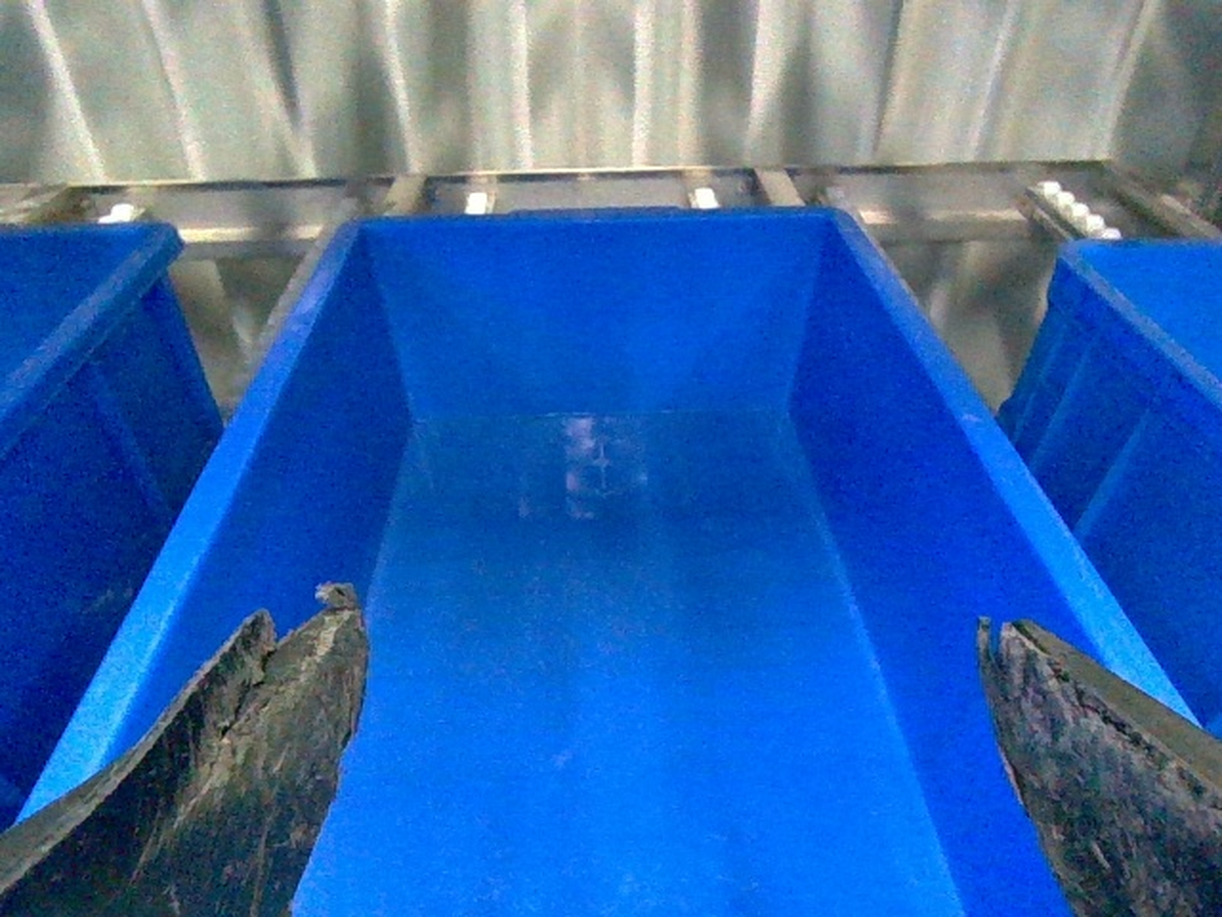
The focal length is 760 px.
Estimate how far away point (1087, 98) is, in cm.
108.6
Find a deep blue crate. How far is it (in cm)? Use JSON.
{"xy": [673, 507], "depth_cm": 56.9}
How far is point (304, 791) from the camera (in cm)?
8.7
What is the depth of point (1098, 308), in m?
0.440
